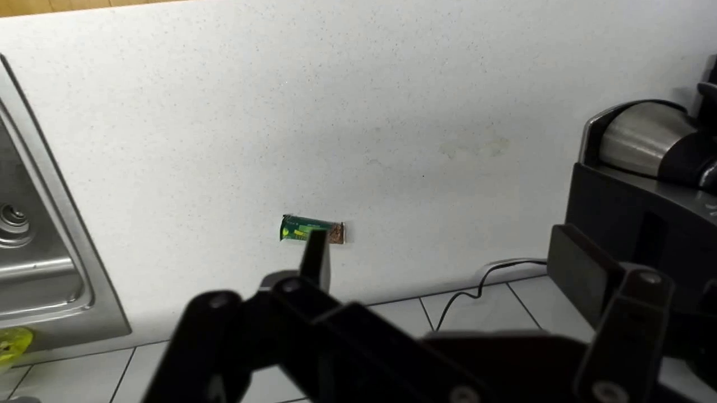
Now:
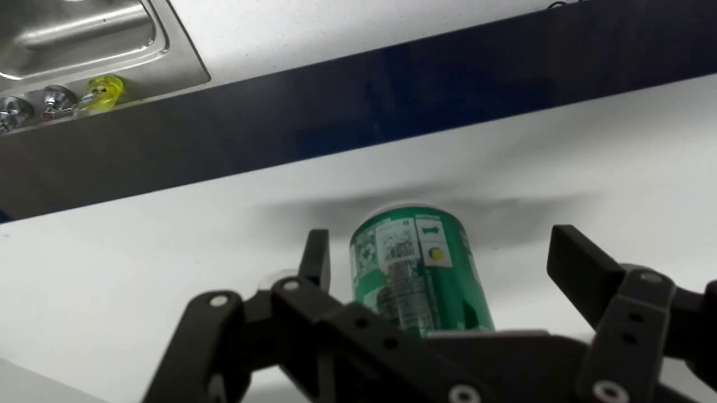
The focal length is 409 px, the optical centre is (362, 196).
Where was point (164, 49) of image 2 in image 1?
[88, 306]
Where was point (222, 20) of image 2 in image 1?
[154, 283]
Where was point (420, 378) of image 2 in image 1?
on the gripper
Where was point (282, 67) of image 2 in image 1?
hidden
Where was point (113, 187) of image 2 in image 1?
out of view
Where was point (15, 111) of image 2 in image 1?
out of view
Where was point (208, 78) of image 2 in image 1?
[129, 332]
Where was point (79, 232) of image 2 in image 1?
out of view
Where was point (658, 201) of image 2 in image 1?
out of view
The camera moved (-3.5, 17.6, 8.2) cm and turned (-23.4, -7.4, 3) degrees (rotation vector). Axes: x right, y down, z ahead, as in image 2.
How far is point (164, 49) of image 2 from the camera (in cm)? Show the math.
Same point in image 1: (88, 306)
Lens distortion: small
Corrected for the turn = (88, 306) rotated by (23.4, 7.4, -3) degrees = (167, 146)
Parallax in y = 146 - 49 = 97 px
Pixels from centre = 146 - 196 = -50 px
Depth = (focal length * move down - pixels from centre * move ahead) / parallax = (409 * 17.6 - (-50) * 8.2) / 97 = (7198.4 - (-410)) / 97 = 7608.4 / 97 = 78.4 cm
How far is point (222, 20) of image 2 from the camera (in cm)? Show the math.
Same point in image 1: (154, 283)
Lens distortion: small
Corrected for the turn = (154, 283) rotated by (23.4, 7.4, -3) degrees = (218, 122)
Parallax in y = 122 - 20 = 102 px
Pixels from centre = 122 - 196 = -74 px
Depth = (focal length * move down - pixels from centre * move ahead) / parallax = (409 * 17.6 - (-74) * 8.2) / 102 = (7198.4 - (-606.8)) / 102 = 7805.2 / 102 = 76.5 cm
